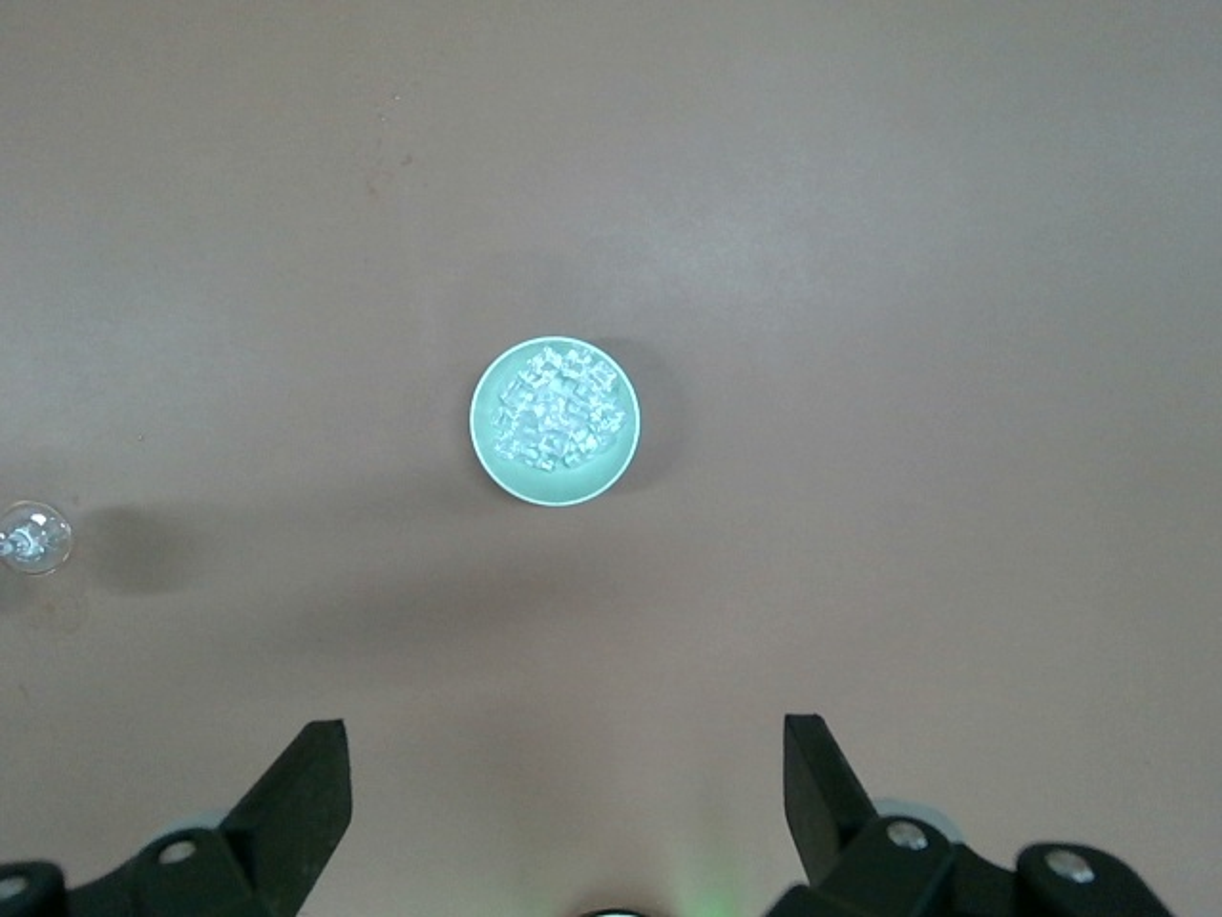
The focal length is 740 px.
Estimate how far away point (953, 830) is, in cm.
69.0
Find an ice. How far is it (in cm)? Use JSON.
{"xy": [556, 411], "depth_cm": 61.0}
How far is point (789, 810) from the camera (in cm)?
14.3
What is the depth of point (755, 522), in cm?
64.6
